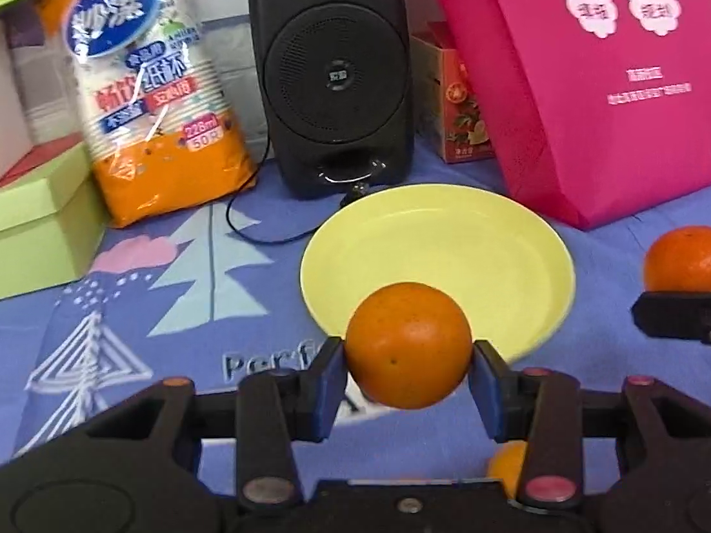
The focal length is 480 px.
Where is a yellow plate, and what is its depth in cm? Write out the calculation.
Pixel: (466, 242)
Edge pixels: (307, 247), (574, 286)
Size in the image = sqrt((574 - 307)^2 + (286 - 247)^2) = 270 px
Physical size ≈ 18.6 cm
Distance from the camera = focal length * physical size / size in the image = 480 * 18.6 / 270 = 33.1 cm
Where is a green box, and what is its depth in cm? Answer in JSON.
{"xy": [33, 233], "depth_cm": 30.0}
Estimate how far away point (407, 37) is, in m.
0.380
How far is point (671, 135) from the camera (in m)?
0.396
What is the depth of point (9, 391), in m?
0.236
